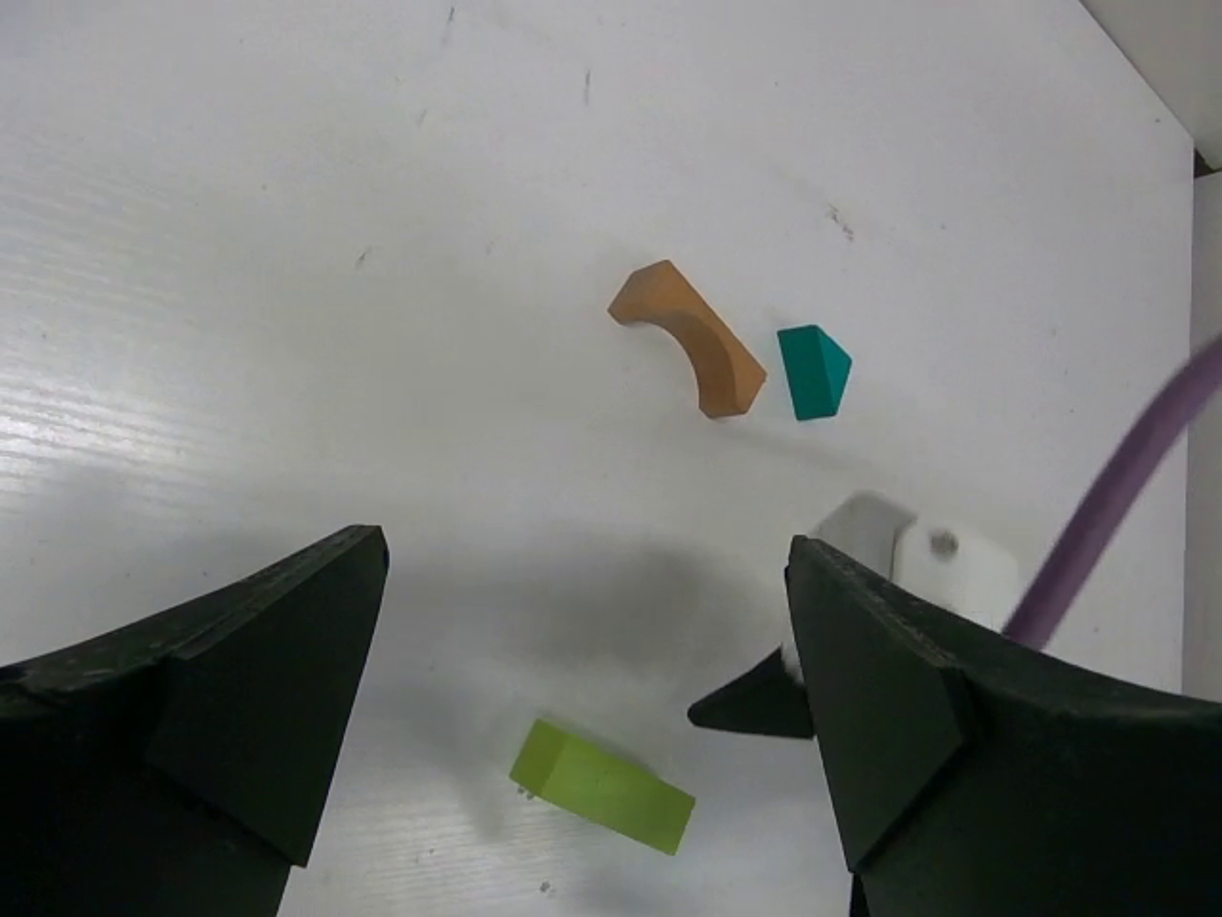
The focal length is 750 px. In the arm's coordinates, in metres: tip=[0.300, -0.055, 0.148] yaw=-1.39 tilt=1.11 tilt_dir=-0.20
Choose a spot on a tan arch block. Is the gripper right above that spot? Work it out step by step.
Tan arch block: at (694, 337)
Where the gripper would land: (358, 542)
Error right in the image ~ 0.143 m
Error up in the image ~ 0.093 m
Image right, in the arm's axes = (cos(yaw), sin(yaw)) = (cos(-1.39), sin(-1.39)) = (0.180, -0.984)
Image up, in the arm's axes = (-sin(yaw), cos(yaw)) = (0.984, 0.180)
Move = error right * image right + error up * image up = 0.143 * (0.180, -0.984) + 0.093 * (0.984, 0.180) = (0.117, -0.124) m
New position = tip + move = (0.300, -0.055) + (0.117, -0.124) = (0.417, -0.179) m
Distance to move = sqrt(0.117**2 + (-0.124)**2) = 0.170 m
Lined up (within 0.02 m)? 0.170 >= 0.02, so no
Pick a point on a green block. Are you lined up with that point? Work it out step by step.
Green block: at (602, 784)
Where the gripper would land: (358, 542)
Error right in the image ~ 0.090 m
Error up in the image ~ -0.092 m
Image right, in the arm's axes = (cos(yaw), sin(yaw)) = (cos(-1.39), sin(-1.39)) = (0.180, -0.984)
Image up, in the arm's axes = (-sin(yaw), cos(yaw)) = (0.984, 0.180)
Move = error right * image right + error up * image up = 0.090 * (0.180, -0.984) + (-0.092) * (0.984, 0.180) = (-0.074, -0.105) m
New position = tip + move = (0.300, -0.055) + (-0.074, -0.105) = (0.226, -0.160) m
Distance to move = sqrt((-0.074)**2 + (-0.105)**2) = 0.128 m
Lined up (within 0.02 m)? 0.128 >= 0.02, so no
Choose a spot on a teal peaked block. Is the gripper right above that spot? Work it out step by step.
Teal peaked block: at (814, 371)
Where the gripper would land: (358, 542)
Error right in the image ~ 0.219 m
Error up in the image ~ 0.087 m
Image right, in the arm's axes = (cos(yaw), sin(yaw)) = (cos(-1.39), sin(-1.39)) = (0.180, -0.984)
Image up, in the arm's axes = (-sin(yaw), cos(yaw)) = (0.984, 0.180)
Move = error right * image right + error up * image up = 0.219 * (0.180, -0.984) + 0.087 * (0.984, 0.180) = (0.125, -0.200) m
New position = tip + move = (0.300, -0.055) + (0.125, -0.200) = (0.425, -0.255) m
Distance to move = sqrt(0.125**2 + (-0.200)**2) = 0.236 m
Lined up (within 0.02 m)? 0.236 >= 0.02, so no
